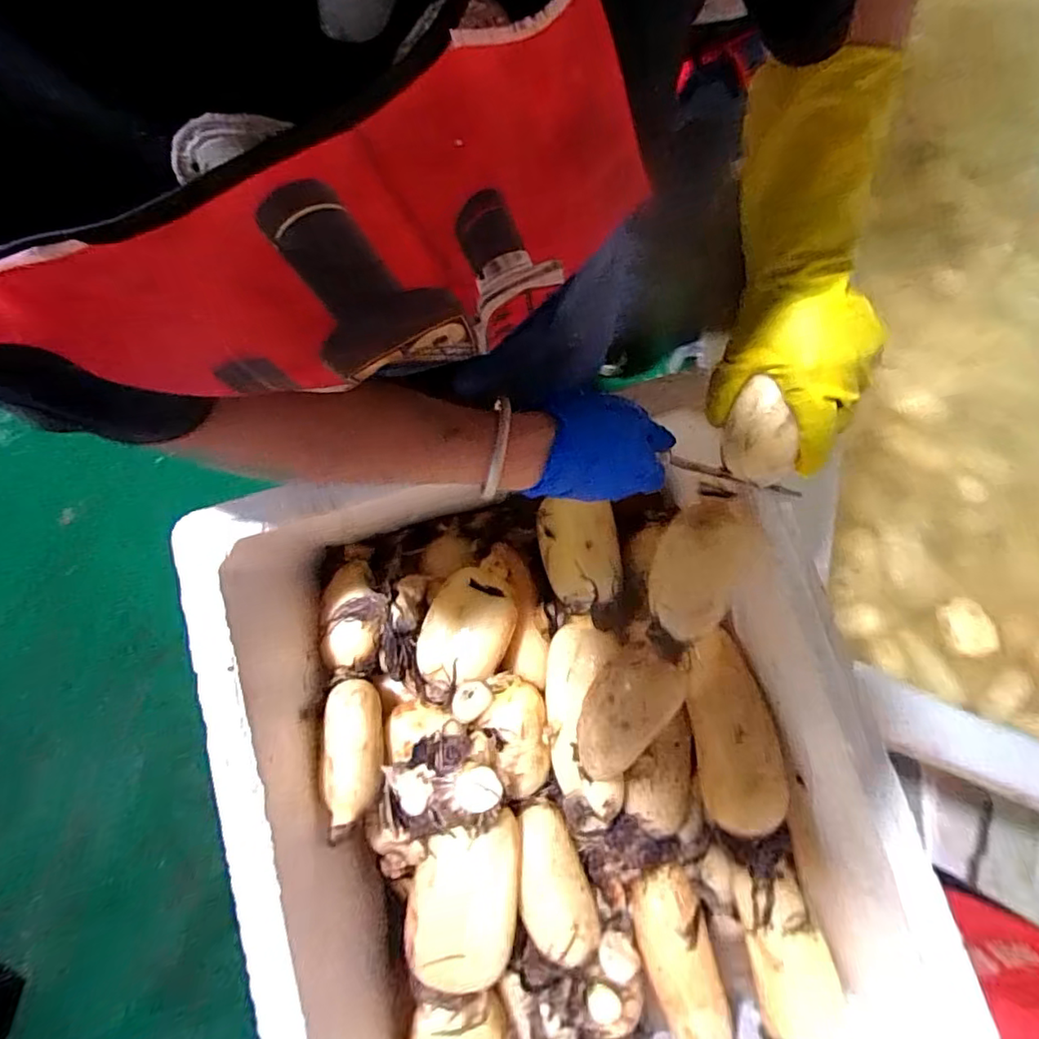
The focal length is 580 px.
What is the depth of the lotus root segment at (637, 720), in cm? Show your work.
Edge pixels: (675, 663), (585, 774)
Actual size ≈ 11.0 cm
Apparent size = sqrt((675 - 585)^2 + (774 - 663)^2) = 143 px
Depth = focal length * actual size / apparent size = 580 * 11.0 / 143 = 44.6 cm
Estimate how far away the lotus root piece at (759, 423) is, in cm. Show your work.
Edge pixels: (761, 374), (761, 486)
Actual size ≈ 7.5 cm
Apparent size = 486 - 374 = 112 px
Depth = focal length * actual size / apparent size = 580 * 7.5 / 112 = 38.8 cm
